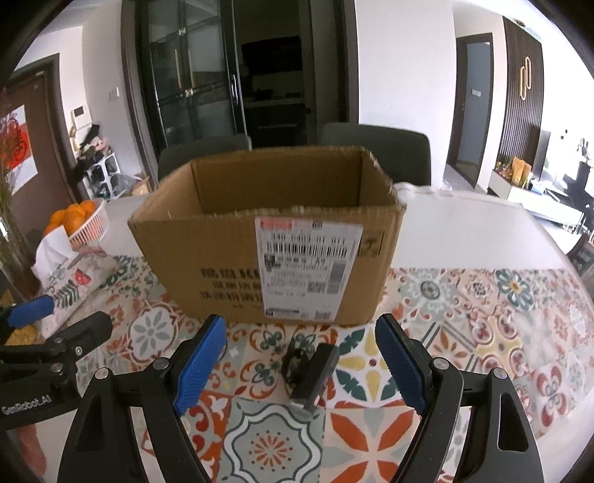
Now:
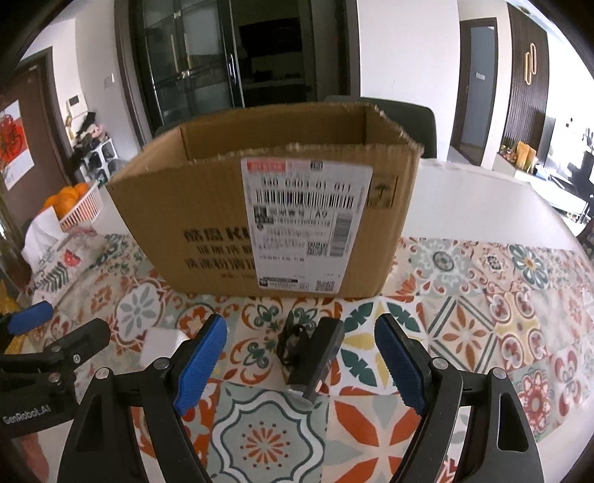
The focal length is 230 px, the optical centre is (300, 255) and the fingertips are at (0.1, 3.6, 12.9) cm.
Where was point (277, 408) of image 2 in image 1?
[281, 419]
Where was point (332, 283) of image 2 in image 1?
[328, 313]
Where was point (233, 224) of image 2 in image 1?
[246, 267]
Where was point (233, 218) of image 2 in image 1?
[246, 262]
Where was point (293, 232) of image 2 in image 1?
[296, 274]
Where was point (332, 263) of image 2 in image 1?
[328, 298]
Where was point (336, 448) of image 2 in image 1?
[331, 453]
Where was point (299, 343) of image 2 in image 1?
[300, 365]
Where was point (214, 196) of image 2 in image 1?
[230, 244]
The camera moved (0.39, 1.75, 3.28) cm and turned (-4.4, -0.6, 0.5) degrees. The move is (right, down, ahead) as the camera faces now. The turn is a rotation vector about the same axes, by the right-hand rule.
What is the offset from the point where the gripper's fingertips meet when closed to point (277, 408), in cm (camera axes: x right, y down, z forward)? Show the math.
Same point in image 1: (281, 419)
Lens distortion: too large to triangulate
Depth ≈ 15.5 cm
Right of the camera ≈ -1.8 cm
Down from the camera ≈ 12.4 cm
Offset = (right, down, depth) − fingertips = (-1.8, 12.4, 15.5) − (0.1, 3.6, 12.9) = (-1.9, 8.8, 2.6) cm
Between the fingers? no
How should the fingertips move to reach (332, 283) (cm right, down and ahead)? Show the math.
Same point in image 1: (328, 313)
Lens distortion: too large to triangulate
Depth ≈ 20.4 cm
Right of the camera = (x − centre x) × depth ÷ focal length = (332 − 300) × 20.4 ÷ 230 = 2.8 cm
Down from the camera = (y − centre y) × depth ÷ focal length = (283 − 255) × 20.4 ÷ 230 = 2.5 cm
Offset = (right, down, depth) − fingertips = (2.8, 2.5, 20.4) − (0.1, 3.6, 12.9) = (2.7, -1.1, 7.5) cm
Between the fingers? no
